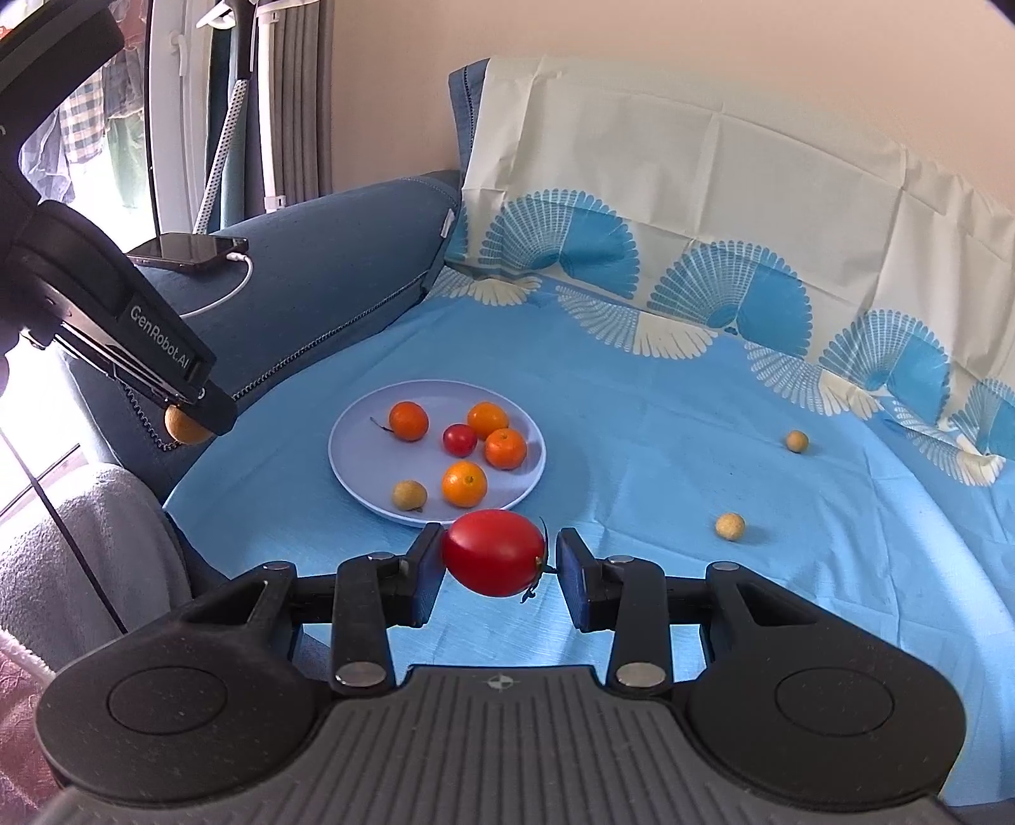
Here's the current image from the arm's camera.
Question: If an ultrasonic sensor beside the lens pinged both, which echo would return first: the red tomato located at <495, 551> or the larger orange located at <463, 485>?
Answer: The red tomato.

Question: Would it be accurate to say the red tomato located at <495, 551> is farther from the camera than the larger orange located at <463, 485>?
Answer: No.

